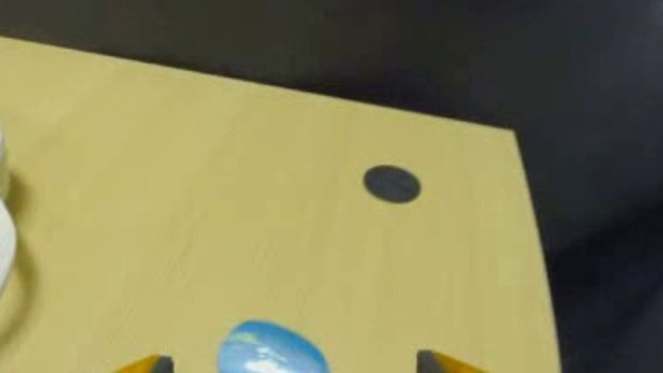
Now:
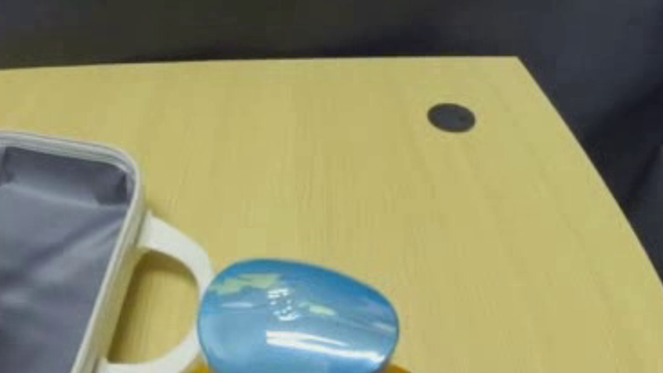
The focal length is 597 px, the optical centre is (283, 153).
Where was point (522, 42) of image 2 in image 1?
[525, 116]
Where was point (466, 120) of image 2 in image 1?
[407, 190]
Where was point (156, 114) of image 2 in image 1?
[86, 108]
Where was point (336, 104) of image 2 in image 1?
[261, 135]
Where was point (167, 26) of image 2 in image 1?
[138, 24]
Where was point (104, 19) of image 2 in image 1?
[82, 6]
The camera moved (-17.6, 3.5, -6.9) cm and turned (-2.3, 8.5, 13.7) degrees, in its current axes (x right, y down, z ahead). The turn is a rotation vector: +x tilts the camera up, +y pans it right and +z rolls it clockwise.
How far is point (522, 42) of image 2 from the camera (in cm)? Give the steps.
In image 1: (525, 116)
Lens distortion: too large to triangulate
Depth by eye ≈ 75.2 cm
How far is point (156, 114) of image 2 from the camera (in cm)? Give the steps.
In image 1: (86, 108)
Lens distortion: too large to triangulate
Depth by eye ≈ 64.9 cm
